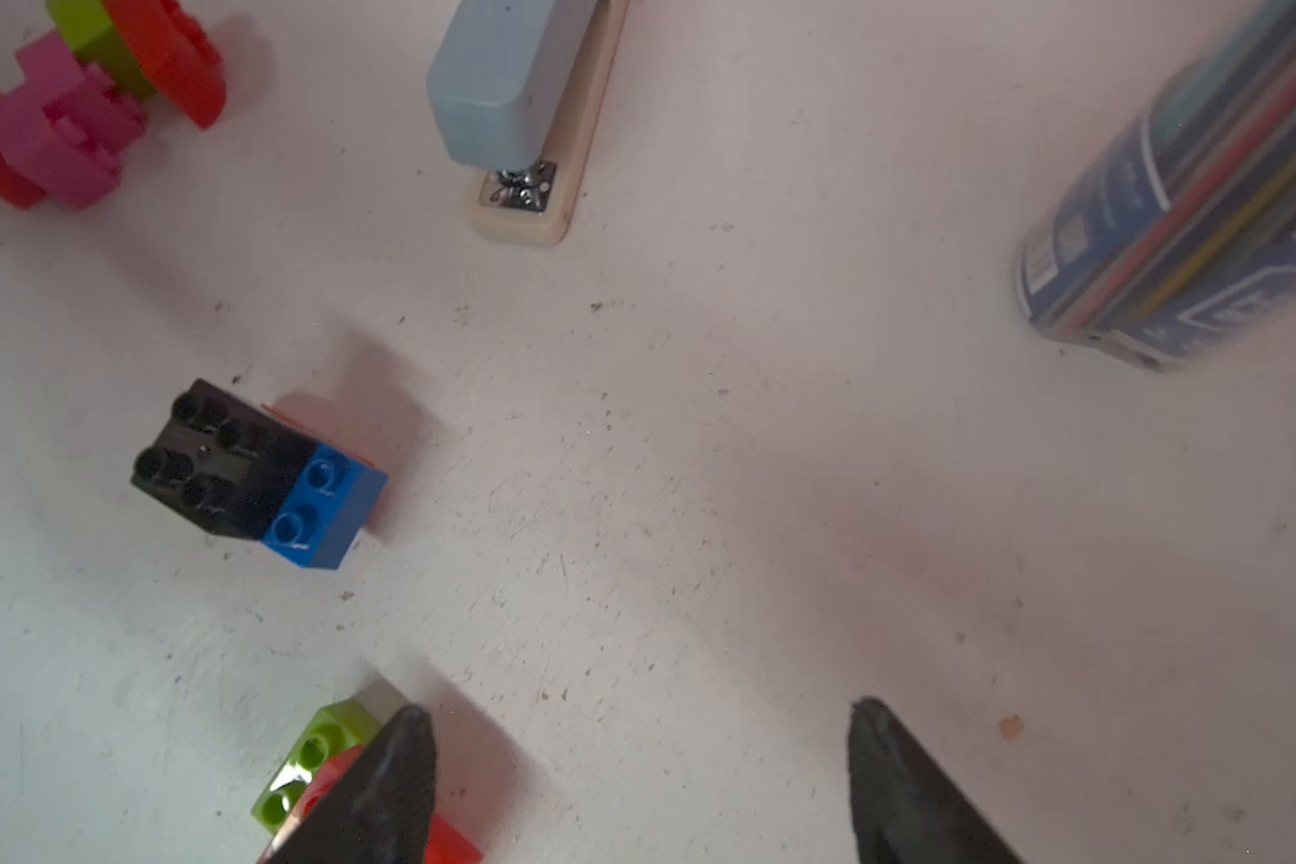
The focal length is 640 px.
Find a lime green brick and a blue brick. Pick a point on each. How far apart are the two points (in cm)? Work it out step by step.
Lime green brick: at (344, 725), depth ≈ 19.5 cm
Blue brick: at (325, 511), depth ≈ 19.0 cm
Difference across the image ≈ 6.2 cm
Depth difference = 19.5 − 19.0 = 0.5 cm
Distance = √(difference across the image² + depth difference²) = √(6.2² + 0.5²) = 6.2 cm
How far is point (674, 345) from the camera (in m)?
0.24
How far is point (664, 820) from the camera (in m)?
0.20
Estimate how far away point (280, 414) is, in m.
0.24
